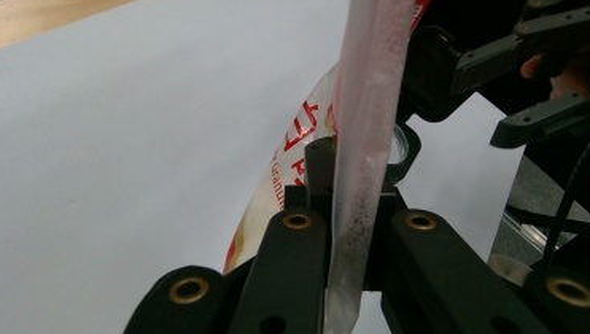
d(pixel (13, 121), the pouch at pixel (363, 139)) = 335 mm
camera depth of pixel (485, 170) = 460 mm
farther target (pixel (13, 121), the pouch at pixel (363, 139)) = pixel (13, 121)
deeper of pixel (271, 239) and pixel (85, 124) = pixel (85, 124)
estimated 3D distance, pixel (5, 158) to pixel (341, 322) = 309 mm
